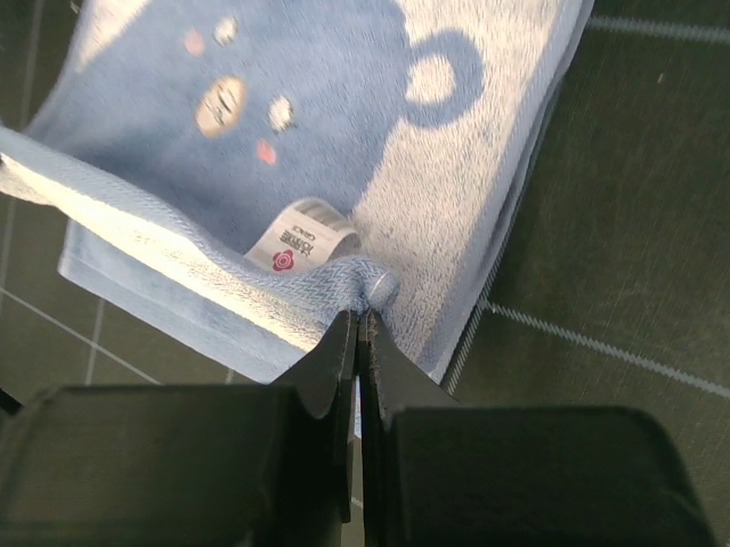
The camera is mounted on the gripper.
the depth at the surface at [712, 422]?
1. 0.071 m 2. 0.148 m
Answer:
2. 0.148 m
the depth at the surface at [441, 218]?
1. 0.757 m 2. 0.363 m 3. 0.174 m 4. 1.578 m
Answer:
3. 0.174 m
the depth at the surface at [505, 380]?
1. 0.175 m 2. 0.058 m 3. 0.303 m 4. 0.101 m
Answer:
1. 0.175 m
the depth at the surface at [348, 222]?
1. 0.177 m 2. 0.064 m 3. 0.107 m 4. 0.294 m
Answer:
1. 0.177 m
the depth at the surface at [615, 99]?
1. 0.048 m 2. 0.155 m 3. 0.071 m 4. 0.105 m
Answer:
2. 0.155 m
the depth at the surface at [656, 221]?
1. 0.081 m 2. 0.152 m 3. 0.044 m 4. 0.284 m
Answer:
2. 0.152 m
